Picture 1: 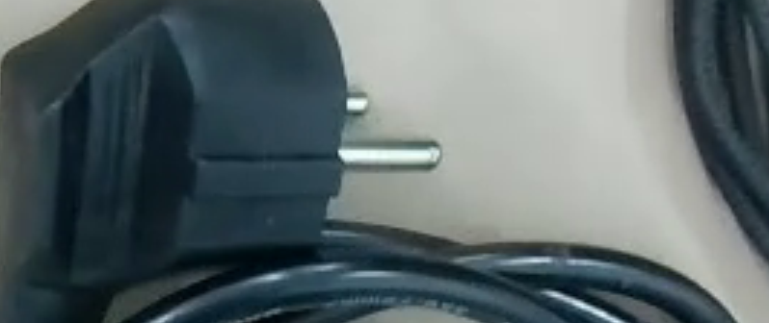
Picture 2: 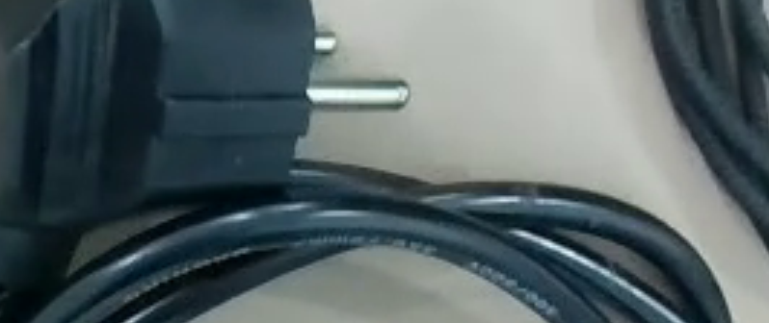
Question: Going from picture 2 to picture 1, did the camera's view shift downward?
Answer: no

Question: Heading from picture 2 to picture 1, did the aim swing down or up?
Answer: up

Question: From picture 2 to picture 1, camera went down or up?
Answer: up

